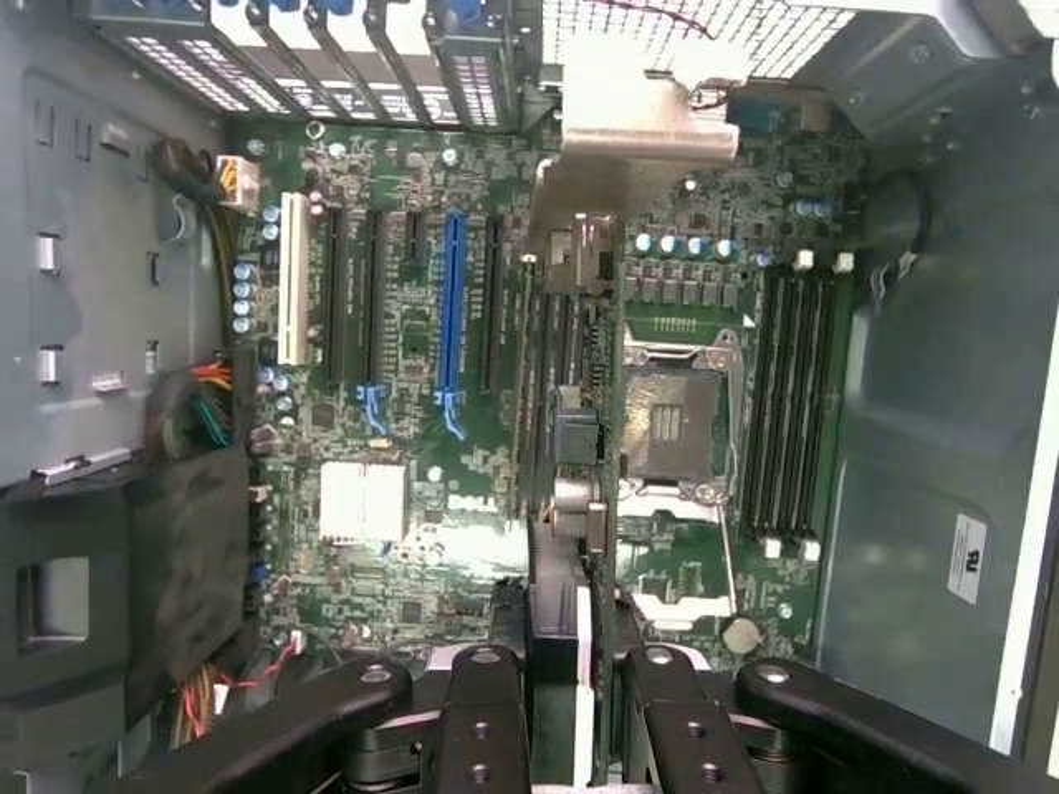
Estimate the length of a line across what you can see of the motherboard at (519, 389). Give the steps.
True span ≈ 30.2 cm
Opposite edges: (259, 391), (838, 388)
Span in pixels = √((838 − 259)² + (391 − 388)²) = 579 px
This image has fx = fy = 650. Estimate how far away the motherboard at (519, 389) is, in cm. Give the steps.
Distance from the camera = focal length × true span / span in pixels = 650 × 30.2 / 579 = 33.9 cm
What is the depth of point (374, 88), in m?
0.28
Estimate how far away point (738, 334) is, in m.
0.34
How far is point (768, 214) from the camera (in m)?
0.33
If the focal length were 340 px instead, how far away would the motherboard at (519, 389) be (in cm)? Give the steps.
Distance from the camera = focal length × true span / span in pixels = 340 × 30.2 / 579 = 17.7 cm
